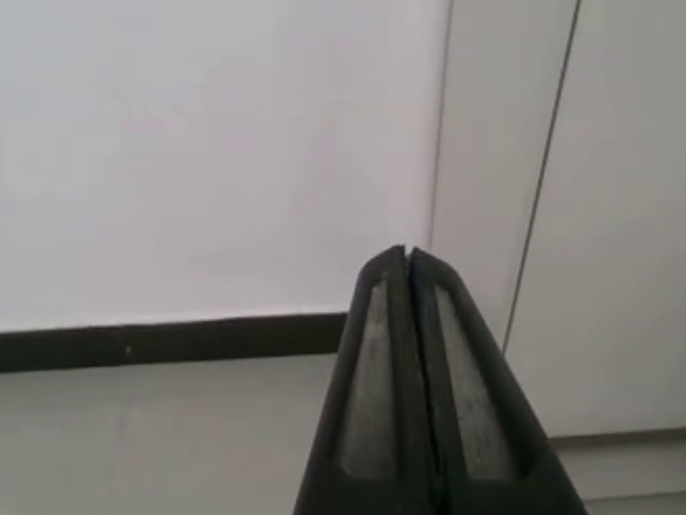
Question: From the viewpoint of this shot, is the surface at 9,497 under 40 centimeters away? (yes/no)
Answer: no

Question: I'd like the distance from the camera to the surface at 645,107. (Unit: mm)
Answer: It's 482 millimeters away.

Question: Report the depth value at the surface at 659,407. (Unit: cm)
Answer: Somewhere near 71.5 centimeters.

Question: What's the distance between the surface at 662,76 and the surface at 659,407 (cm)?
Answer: 39.5 centimeters

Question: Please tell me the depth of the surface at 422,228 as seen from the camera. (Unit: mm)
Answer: It's 864 millimeters away.

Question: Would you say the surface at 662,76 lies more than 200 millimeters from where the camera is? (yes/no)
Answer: yes

